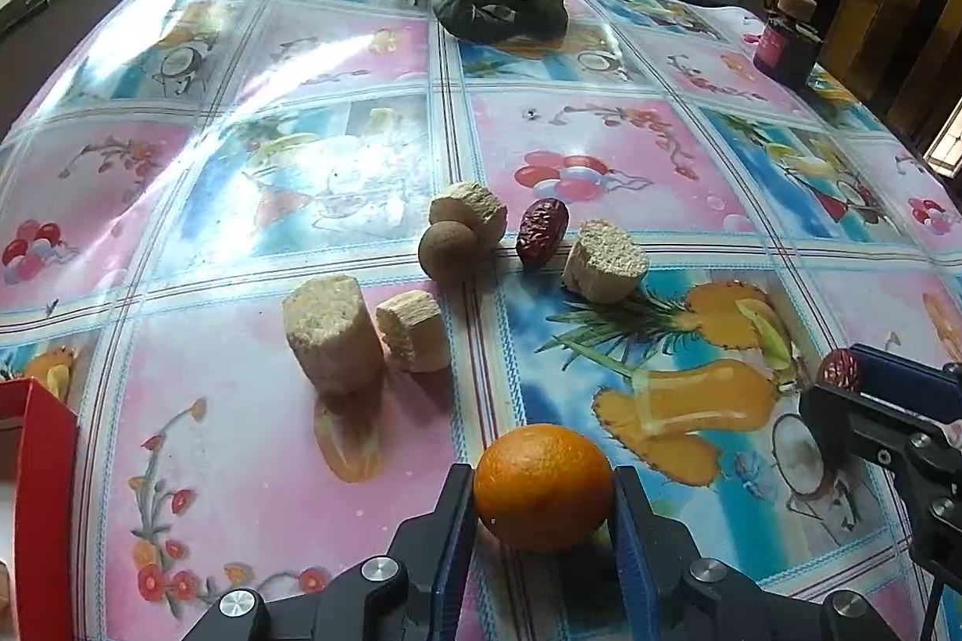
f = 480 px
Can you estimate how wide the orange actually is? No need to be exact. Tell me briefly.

My estimate is 32 mm.

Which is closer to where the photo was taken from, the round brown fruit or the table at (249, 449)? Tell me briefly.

The table is closer.

